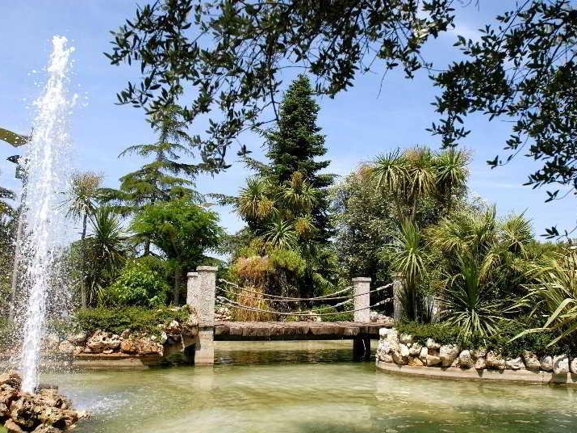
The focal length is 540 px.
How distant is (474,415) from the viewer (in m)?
7.81

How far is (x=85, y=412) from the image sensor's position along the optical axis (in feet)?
23.6

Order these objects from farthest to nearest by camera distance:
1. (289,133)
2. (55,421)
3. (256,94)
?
(289,133)
(55,421)
(256,94)

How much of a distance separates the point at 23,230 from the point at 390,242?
1330 centimetres

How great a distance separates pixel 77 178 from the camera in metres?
23.7

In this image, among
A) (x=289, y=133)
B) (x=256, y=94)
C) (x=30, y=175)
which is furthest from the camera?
(x=289, y=133)

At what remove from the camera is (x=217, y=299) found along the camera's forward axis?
14490 millimetres

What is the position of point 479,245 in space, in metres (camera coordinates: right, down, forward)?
(4.61, 0.69, 13.06)

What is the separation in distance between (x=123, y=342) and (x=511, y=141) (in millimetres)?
10313

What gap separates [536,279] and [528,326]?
3.66 ft

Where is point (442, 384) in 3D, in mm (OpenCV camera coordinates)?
(3074, 3340, 10798)

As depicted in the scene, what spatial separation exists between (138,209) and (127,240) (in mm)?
3759

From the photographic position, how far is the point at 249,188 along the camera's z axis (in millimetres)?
21149

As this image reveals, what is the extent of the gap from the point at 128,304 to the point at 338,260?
33.4 ft

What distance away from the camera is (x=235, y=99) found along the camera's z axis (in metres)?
4.08

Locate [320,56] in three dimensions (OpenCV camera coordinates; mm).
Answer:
(260, -1293, 4365)

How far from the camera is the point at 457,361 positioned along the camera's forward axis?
11.6 meters

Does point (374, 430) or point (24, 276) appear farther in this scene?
point (24, 276)

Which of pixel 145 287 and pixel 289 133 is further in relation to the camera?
pixel 289 133

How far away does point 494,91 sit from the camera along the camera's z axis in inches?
169

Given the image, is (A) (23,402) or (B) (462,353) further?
(B) (462,353)

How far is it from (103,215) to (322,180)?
33.4 ft

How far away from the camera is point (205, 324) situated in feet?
42.9
